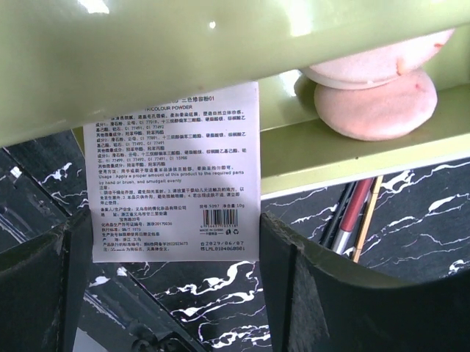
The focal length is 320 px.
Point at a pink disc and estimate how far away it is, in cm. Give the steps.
Position in the image: (376, 114)
Endpoints: (374, 88), (382, 139)
Apparent size = √((382 - 374)² + (139 - 88)²) = 52 px
Real size ≈ 2.7 cm
Distance from the camera = focal length · real size / apparent size = 320 · 2.7 / 52 = 16.6 cm
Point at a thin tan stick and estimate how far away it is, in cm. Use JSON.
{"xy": [374, 194], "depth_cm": 32.2}
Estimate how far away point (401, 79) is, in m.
0.163
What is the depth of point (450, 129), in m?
0.157
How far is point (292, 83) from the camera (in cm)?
19.9
